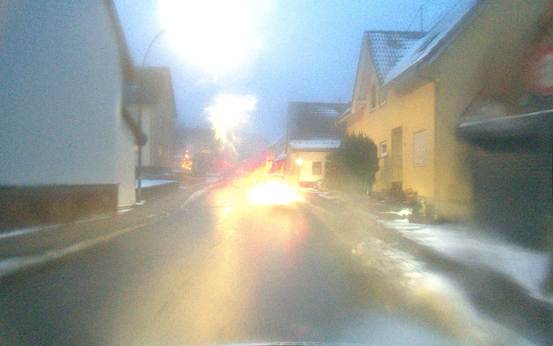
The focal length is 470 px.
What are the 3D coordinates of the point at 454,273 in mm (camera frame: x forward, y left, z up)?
(6832, -2546, -1441)

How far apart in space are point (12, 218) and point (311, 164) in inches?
1146

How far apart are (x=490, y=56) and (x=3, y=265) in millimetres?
13898

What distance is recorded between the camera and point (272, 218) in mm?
17072

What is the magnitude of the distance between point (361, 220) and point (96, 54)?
349 inches

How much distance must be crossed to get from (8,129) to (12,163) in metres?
0.68

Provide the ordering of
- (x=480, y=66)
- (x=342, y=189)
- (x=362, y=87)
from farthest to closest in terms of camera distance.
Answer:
(x=362, y=87), (x=342, y=189), (x=480, y=66)

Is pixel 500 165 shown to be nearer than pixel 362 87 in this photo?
Yes

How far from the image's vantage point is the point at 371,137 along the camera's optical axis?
20028 mm

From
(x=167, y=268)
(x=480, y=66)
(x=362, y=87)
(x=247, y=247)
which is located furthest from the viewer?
(x=362, y=87)

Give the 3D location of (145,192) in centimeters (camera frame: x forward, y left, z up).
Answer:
(2127, 622, -99)

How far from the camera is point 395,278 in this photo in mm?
6983

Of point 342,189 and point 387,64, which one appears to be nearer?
point 387,64

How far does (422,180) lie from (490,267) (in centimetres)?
898

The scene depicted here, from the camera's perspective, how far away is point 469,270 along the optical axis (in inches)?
278

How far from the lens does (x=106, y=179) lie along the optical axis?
44.9ft

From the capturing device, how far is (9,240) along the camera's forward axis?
9481 millimetres

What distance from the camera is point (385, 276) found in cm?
712

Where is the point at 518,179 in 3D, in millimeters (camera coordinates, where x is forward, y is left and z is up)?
(9429, -4815, -183)

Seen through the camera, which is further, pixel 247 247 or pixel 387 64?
pixel 387 64

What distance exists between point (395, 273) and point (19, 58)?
877 cm

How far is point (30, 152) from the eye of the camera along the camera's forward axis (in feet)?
34.3

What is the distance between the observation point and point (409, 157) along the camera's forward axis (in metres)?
17.4
